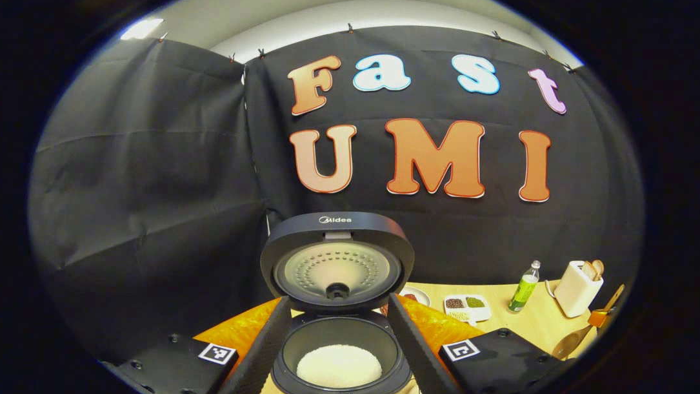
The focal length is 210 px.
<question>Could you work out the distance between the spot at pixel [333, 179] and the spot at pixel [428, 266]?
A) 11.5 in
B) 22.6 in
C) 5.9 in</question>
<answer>B</answer>
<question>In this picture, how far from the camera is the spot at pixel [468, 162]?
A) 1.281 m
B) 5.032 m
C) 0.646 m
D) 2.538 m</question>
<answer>C</answer>
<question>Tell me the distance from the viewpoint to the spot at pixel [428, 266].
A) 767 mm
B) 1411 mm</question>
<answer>A</answer>
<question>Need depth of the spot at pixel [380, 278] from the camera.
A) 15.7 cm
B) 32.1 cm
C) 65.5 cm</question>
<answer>B</answer>
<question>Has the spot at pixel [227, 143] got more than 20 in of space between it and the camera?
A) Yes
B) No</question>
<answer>A</answer>
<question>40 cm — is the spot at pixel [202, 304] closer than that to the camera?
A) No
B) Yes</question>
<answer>A</answer>
